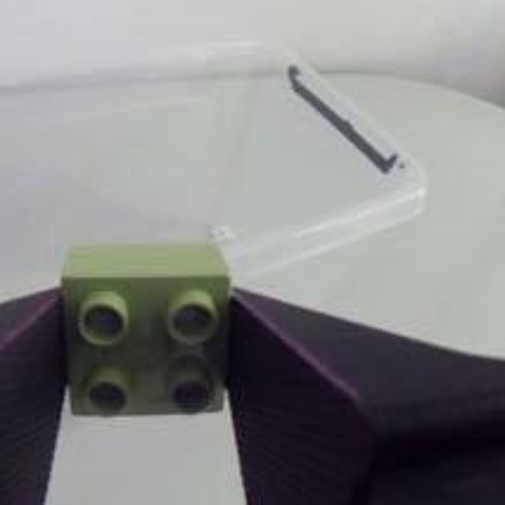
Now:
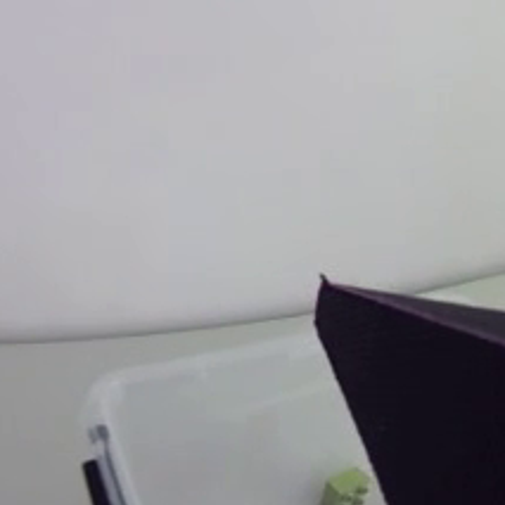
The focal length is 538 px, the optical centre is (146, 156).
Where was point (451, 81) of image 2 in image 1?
out of view
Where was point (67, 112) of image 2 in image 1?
out of view
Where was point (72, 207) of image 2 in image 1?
out of view
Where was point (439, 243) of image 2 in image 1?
[293, 32]
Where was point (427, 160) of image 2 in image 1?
out of view
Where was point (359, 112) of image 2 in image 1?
out of view
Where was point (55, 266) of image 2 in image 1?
out of view
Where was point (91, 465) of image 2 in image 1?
out of view
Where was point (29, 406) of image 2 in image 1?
out of view
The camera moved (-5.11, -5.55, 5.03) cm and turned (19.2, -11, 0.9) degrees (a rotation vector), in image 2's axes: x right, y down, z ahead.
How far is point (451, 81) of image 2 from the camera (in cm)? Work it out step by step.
Match in image 1: out of view, so can't triangulate
Depth ≈ 56.6 cm
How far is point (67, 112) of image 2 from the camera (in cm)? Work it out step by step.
Match in image 1: out of view, so can't triangulate
Depth ≈ 49.7 cm
